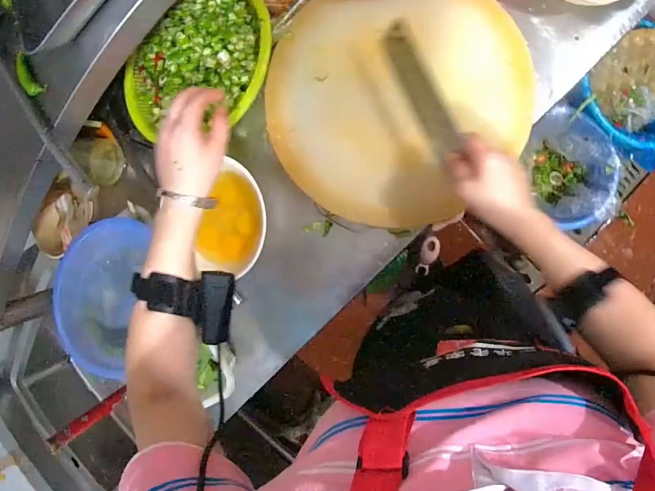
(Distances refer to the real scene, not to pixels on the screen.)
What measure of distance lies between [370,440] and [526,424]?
0.328 feet

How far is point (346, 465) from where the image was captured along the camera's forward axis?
0.760 feet

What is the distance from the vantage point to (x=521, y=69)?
0.460 metres

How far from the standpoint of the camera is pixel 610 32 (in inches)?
17.68

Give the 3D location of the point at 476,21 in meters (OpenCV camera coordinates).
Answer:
(0.180, -0.292, 0.460)

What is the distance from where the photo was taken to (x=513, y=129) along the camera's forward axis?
464mm

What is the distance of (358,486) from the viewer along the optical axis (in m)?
0.212

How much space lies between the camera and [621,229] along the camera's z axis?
3.745 ft

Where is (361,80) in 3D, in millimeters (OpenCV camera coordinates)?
(37, -213, 514)

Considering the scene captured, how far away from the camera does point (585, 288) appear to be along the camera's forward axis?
331 mm

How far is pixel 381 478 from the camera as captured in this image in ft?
0.699

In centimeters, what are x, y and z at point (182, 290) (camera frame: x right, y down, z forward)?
(-14.5, 4.6, 39.2)

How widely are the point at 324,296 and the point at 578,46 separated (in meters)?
0.518

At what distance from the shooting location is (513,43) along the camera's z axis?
455 mm
